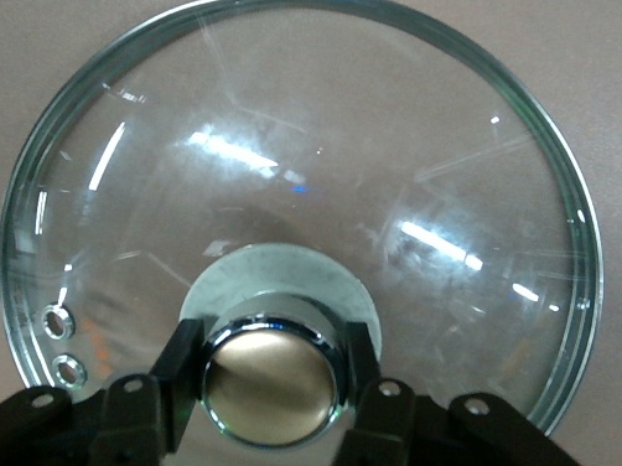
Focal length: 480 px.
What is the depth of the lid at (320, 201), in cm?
18.9
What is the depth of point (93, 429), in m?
0.11
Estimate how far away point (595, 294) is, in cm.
18.2
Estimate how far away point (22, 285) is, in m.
0.20
